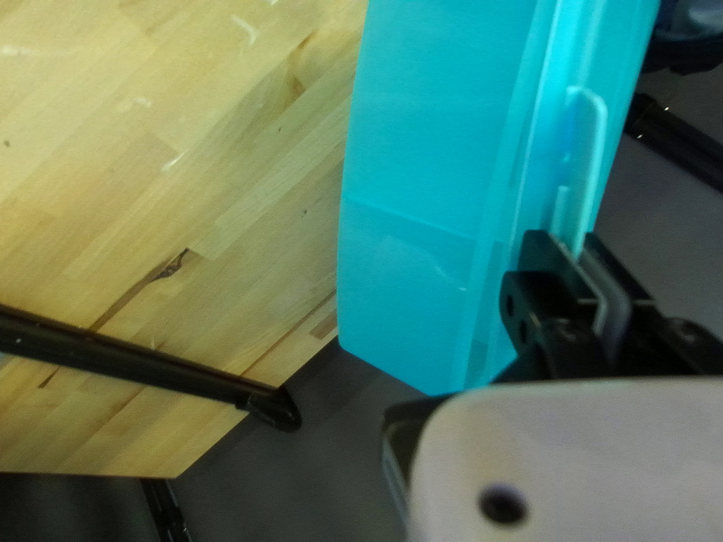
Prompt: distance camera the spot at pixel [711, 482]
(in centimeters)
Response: Looks like 6.9 cm.

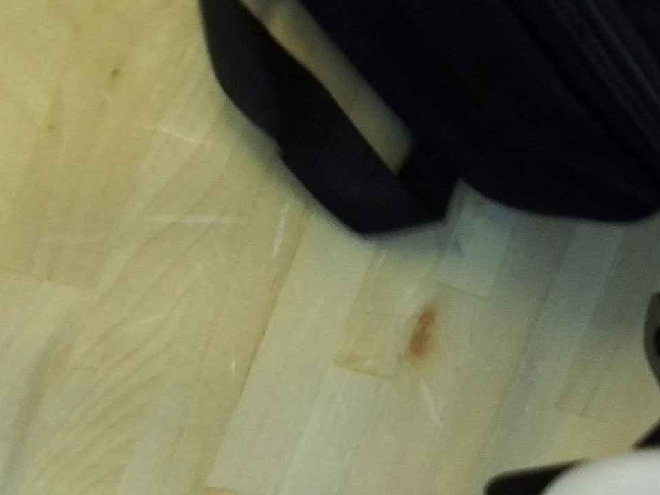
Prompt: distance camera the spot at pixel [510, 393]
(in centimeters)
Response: Looks like 30.1 cm.

